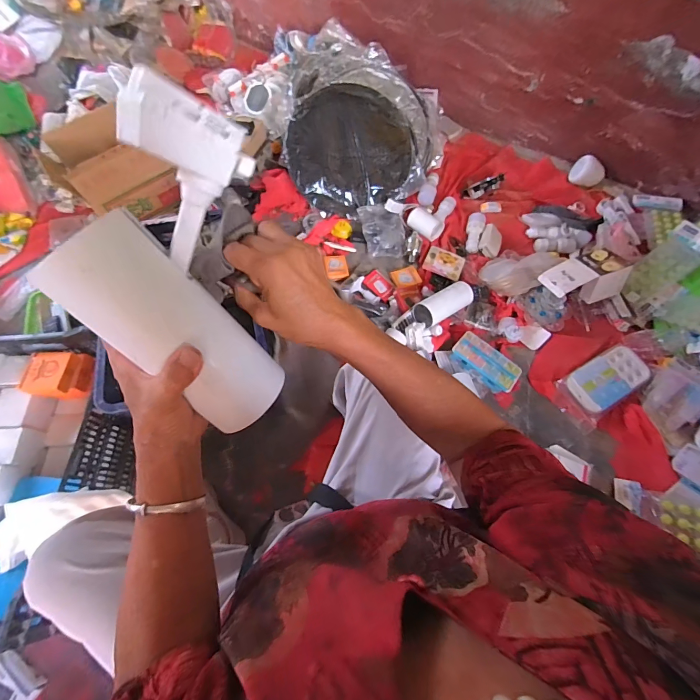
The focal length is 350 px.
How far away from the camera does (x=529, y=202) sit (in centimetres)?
127.5

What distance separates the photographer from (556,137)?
52.09 inches

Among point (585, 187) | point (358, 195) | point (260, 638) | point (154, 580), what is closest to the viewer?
point (260, 638)

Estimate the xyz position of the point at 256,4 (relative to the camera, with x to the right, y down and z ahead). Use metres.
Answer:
(-0.405, -1.502, 1.539)

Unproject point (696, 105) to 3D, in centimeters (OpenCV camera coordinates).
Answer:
(101.4, -71.7, 103.7)

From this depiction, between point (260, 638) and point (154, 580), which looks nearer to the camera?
point (260, 638)

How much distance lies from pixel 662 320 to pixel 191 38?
2.22 m

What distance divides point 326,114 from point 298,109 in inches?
4.81

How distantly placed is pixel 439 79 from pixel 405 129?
12.79 inches

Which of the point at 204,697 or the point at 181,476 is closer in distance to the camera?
the point at 204,697

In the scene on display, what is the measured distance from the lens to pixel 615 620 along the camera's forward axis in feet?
0.57

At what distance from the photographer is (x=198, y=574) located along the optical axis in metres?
0.30

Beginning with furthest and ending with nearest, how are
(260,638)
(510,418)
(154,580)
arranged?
(510,418) > (154,580) > (260,638)

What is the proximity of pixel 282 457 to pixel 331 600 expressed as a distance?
70.9 centimetres

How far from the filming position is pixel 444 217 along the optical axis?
1241mm

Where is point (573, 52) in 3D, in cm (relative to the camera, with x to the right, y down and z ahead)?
(70.0, -93.0, 110.8)

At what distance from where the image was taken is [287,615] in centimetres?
25.4

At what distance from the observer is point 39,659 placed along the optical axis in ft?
2.40

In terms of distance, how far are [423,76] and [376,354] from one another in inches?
60.75

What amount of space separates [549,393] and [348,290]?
26.17 inches

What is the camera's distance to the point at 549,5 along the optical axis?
106.1cm

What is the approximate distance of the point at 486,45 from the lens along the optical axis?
1219 mm

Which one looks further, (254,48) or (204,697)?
(254,48)
